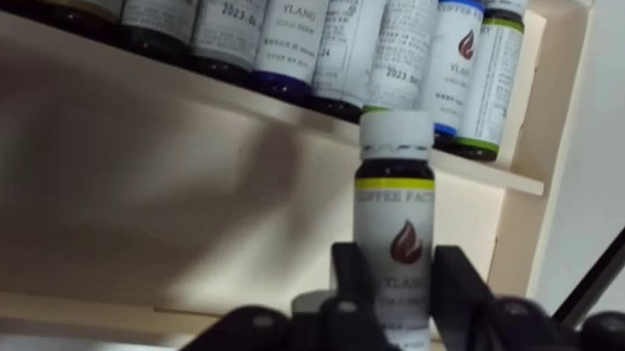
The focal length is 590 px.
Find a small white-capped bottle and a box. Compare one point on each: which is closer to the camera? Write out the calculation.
Small white-capped bottle: pixel (393, 208), depth ≈ 16.2 cm
Box: pixel (115, 191), depth ≈ 20.9 cm
Depths: 16.2 < 20.9
Answer: small white-capped bottle
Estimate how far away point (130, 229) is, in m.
0.213
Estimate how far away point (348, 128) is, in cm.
22.2
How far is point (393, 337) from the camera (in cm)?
16.3
